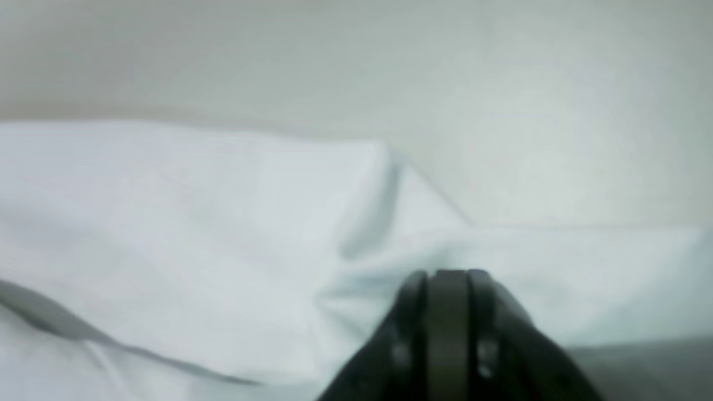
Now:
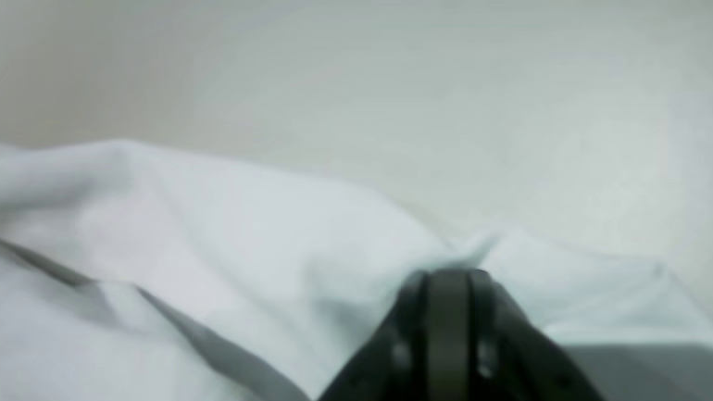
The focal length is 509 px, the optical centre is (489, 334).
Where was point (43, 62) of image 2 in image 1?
out of view
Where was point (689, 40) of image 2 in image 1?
out of view
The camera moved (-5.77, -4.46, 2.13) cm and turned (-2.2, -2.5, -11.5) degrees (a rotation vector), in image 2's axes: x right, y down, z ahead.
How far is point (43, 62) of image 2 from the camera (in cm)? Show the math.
Match in image 1: out of view, so can't triangulate
Depth ≈ 15.0 cm
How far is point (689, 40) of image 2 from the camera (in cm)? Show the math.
Match in image 1: out of view, so can't triangulate
Depth ≈ 10.7 cm
